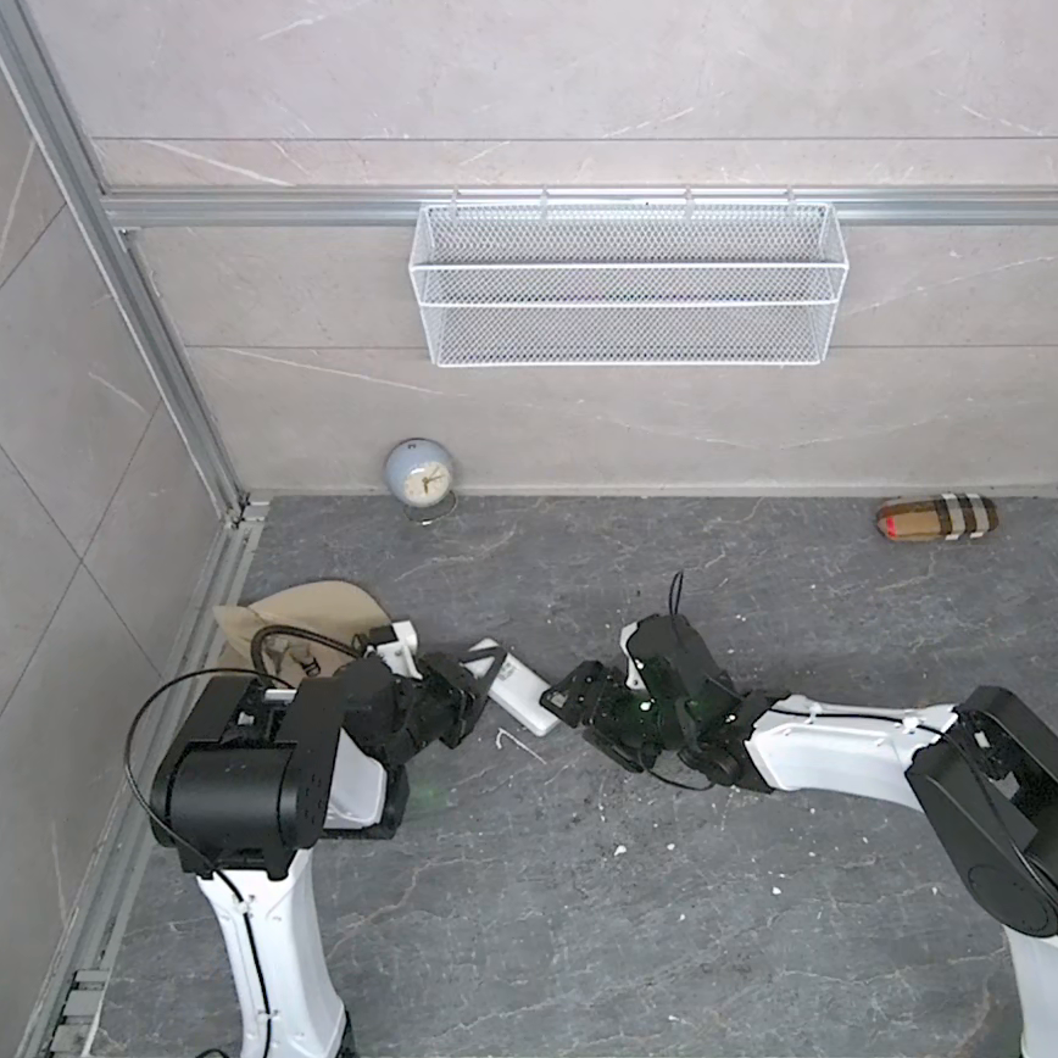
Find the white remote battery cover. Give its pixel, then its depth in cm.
(501, 733), 99.4 cm
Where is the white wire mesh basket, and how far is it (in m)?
(486, 300), 0.953 m
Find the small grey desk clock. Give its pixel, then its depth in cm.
(418, 473), 115.9 cm
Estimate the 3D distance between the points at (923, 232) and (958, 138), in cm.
10.5
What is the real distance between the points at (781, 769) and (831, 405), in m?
0.617
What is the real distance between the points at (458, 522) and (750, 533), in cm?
39.3
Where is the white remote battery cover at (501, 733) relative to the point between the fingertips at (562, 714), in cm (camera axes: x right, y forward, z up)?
-7.2, 5.7, -3.0
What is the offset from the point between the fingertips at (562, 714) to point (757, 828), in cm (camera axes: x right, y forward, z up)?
20.4, -0.9, -11.7
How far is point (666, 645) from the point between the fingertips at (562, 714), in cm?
23.7
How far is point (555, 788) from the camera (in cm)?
95.3
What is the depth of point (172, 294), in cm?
102.7
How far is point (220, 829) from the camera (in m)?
0.542
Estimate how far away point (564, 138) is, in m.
0.892
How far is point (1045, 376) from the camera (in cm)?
111.9
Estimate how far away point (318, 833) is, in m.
0.585
